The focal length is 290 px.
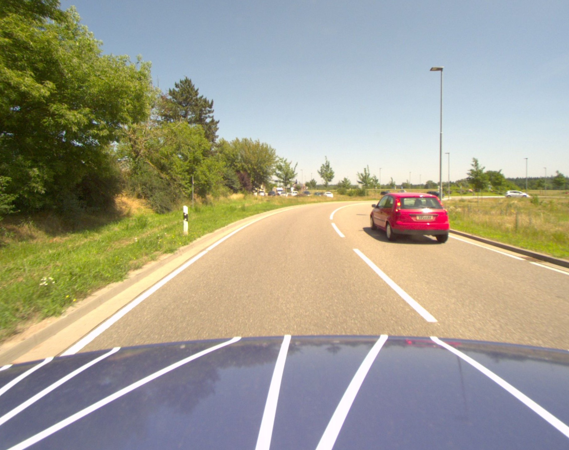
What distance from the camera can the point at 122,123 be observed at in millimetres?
10464

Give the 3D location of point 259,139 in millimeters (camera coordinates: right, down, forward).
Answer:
(-5599, -19290, 62348)

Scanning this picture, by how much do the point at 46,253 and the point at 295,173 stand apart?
101 feet

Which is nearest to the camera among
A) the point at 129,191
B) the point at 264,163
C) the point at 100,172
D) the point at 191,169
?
the point at 100,172

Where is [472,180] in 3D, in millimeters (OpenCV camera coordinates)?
(20922, -4991, 31119)

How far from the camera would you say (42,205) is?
10.0m

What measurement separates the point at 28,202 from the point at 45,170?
3.79 feet

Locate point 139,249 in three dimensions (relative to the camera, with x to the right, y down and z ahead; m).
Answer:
(-3.82, 0.62, 7.66)

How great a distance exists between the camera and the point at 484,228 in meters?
11.6

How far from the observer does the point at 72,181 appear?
11.0 metres

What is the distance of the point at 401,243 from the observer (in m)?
7.19

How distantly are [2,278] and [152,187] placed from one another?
43.6 ft

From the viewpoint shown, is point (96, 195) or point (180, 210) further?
point (180, 210)

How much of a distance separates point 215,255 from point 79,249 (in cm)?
488

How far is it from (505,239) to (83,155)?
46.4 ft

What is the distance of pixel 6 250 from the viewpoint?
25.4 feet

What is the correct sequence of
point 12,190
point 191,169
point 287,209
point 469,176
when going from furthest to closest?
1. point 469,176
2. point 191,169
3. point 287,209
4. point 12,190

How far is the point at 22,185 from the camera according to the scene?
880 cm

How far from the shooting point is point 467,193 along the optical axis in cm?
7197

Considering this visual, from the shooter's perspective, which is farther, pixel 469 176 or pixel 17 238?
pixel 469 176

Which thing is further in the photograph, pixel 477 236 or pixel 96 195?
pixel 96 195

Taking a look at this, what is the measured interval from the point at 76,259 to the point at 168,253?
2070mm

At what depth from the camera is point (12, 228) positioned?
9213 millimetres
